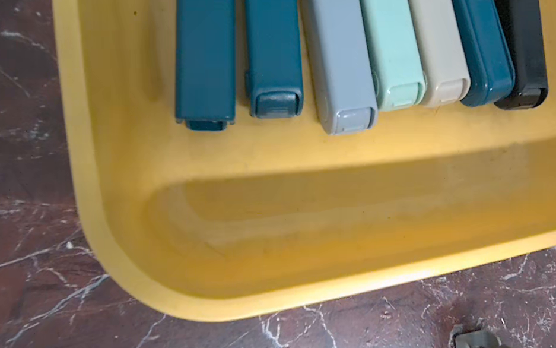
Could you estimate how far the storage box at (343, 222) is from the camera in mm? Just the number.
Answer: 235
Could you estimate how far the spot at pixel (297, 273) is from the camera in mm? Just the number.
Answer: 180
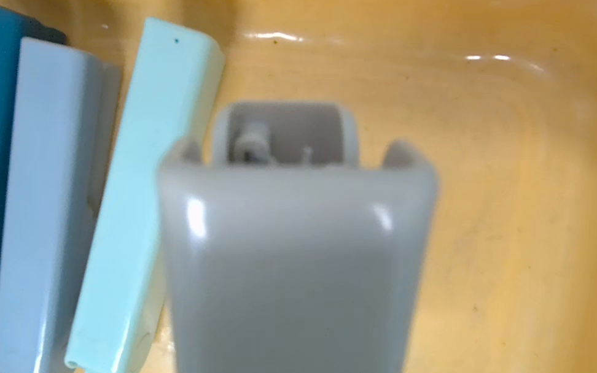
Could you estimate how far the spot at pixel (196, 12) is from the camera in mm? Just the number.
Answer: 174
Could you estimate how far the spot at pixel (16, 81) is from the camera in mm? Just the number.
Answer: 158
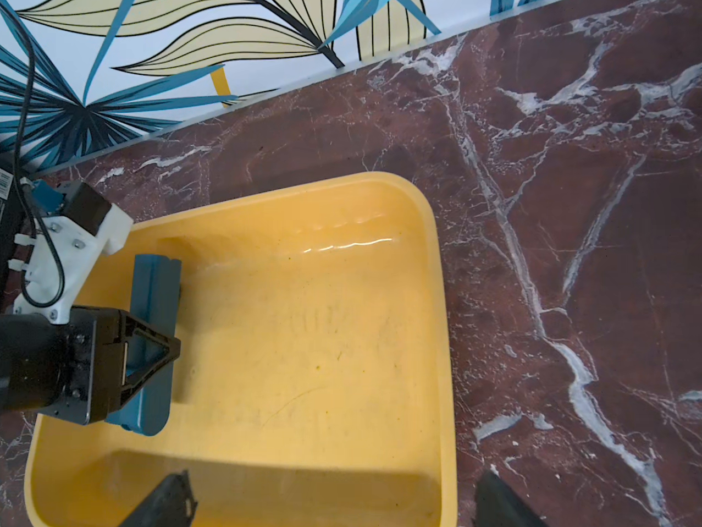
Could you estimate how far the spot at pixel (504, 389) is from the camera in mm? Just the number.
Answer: 267
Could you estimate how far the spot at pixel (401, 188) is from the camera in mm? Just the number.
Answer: 264
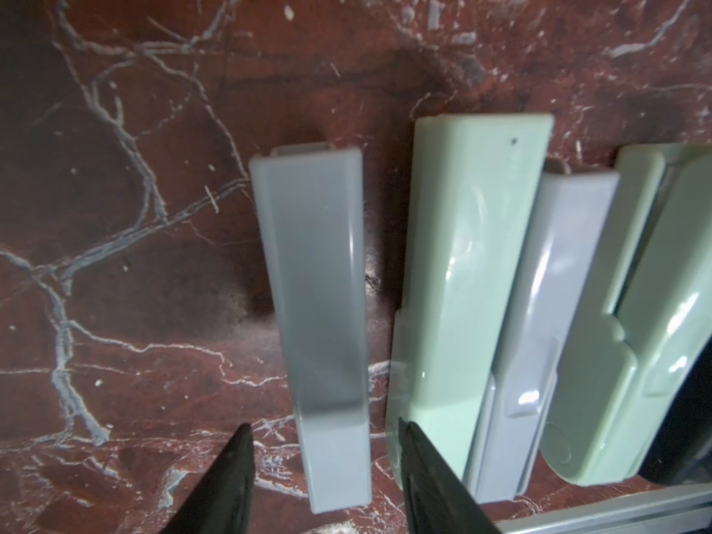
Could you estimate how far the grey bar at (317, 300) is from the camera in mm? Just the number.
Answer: 86
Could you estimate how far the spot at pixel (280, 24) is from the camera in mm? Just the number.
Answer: 87
